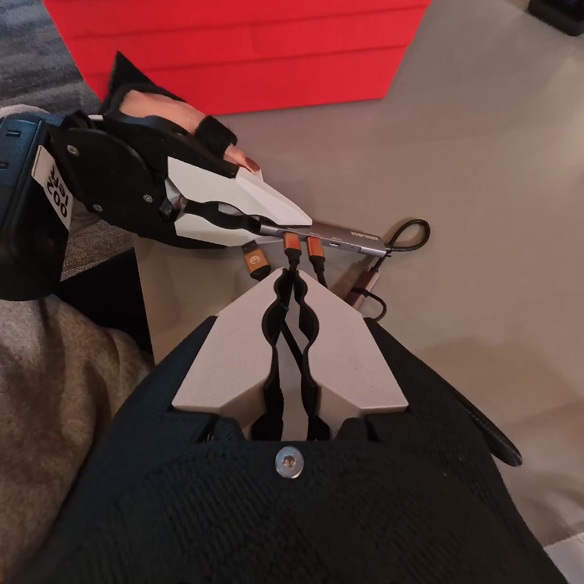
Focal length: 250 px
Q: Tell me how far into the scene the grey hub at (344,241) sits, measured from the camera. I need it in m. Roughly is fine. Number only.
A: 0.19
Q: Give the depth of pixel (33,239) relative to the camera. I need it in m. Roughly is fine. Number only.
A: 0.11
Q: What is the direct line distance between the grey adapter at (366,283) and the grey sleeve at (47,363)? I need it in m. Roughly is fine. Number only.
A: 0.31
